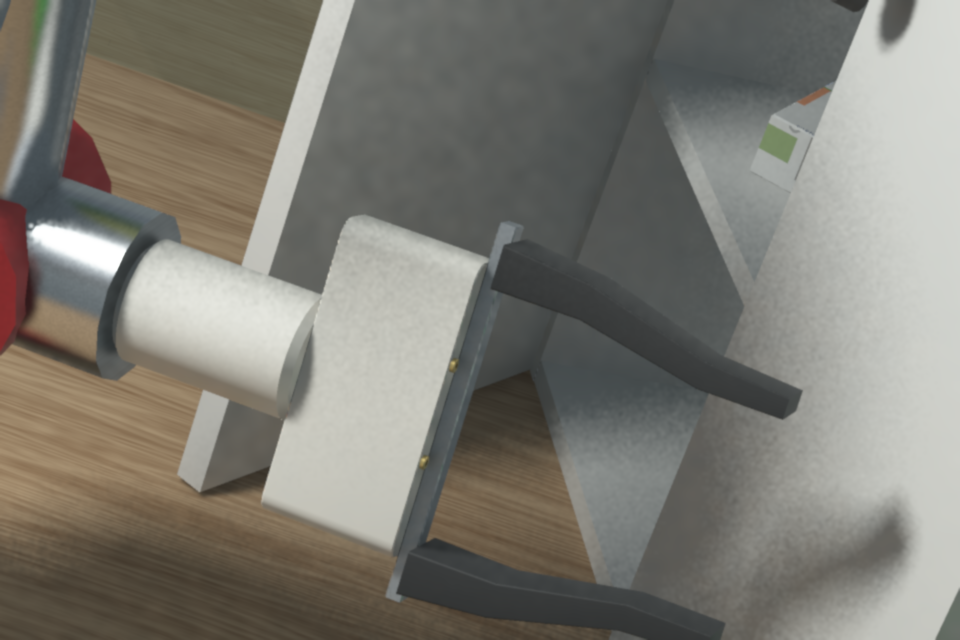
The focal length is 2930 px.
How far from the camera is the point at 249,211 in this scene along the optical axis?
1477 millimetres

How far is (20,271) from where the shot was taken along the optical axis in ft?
3.184

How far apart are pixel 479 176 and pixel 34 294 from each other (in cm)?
34.2

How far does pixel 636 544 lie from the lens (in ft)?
4.255

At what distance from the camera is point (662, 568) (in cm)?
116.8

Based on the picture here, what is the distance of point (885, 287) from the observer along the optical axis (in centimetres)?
101.3

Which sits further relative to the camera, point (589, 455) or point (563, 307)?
point (589, 455)

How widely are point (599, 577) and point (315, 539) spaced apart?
0.422 feet

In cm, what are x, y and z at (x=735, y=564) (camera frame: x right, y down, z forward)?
(9.6, 9.1, 109.6)

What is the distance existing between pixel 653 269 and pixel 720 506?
0.291 m

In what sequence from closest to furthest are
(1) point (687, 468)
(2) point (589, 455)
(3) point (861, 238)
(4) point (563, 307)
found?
(4) point (563, 307) → (3) point (861, 238) → (1) point (687, 468) → (2) point (589, 455)

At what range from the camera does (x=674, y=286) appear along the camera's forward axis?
140.2cm

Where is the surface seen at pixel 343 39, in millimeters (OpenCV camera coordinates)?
(-53, -109, 1141)

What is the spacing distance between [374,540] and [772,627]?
16.7 centimetres

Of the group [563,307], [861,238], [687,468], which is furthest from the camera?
[687,468]

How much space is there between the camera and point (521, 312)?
54.38 inches

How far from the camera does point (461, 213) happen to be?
128.6 cm

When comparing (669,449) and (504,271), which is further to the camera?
(669,449)

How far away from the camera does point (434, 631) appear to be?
1213mm

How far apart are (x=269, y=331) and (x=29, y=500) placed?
275 millimetres

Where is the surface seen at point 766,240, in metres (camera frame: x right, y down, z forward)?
(0.118, -0.033, 1.207)

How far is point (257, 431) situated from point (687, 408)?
0.839ft
